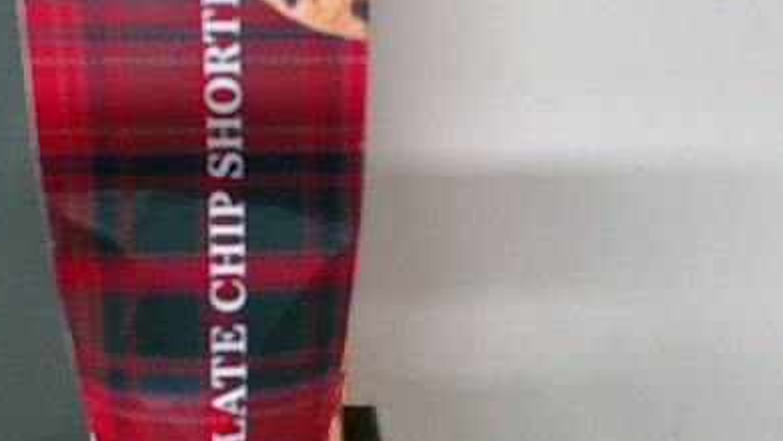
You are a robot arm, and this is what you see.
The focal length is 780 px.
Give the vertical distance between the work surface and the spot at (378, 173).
It's 0.000 metres up.
